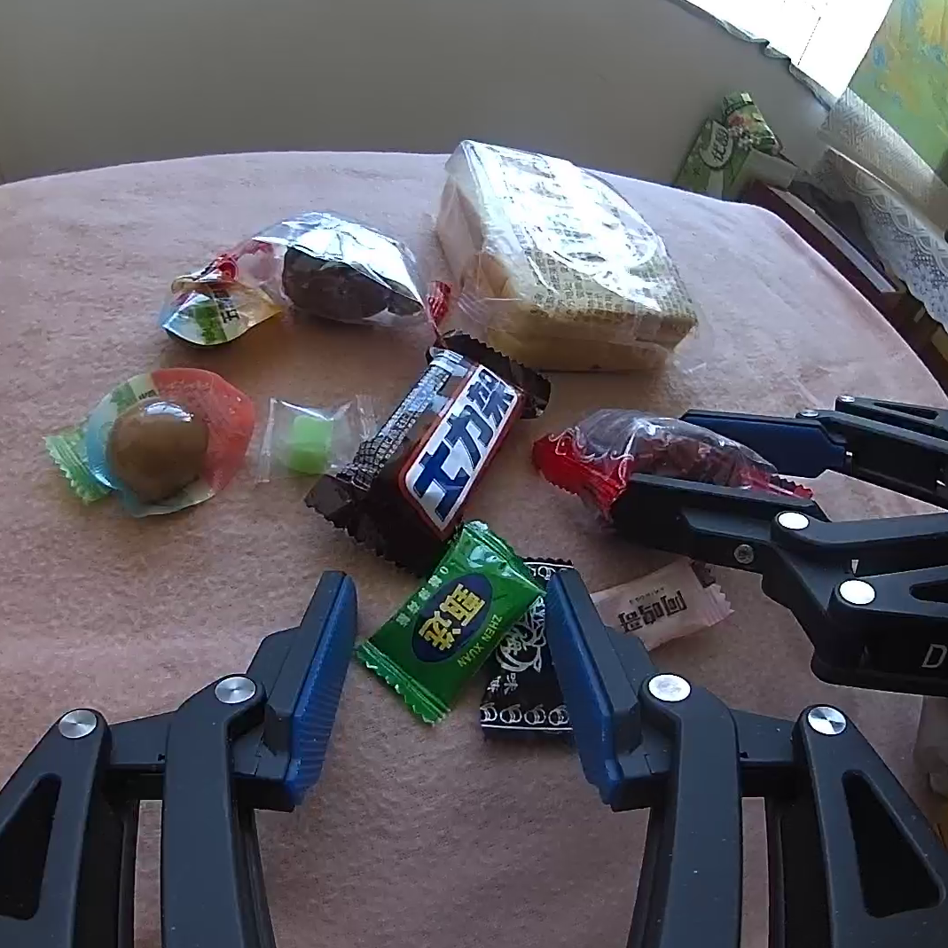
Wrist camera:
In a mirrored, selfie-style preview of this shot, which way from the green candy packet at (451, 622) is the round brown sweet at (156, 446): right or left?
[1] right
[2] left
[1]
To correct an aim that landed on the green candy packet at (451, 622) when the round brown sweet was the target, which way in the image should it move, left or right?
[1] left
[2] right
[1]
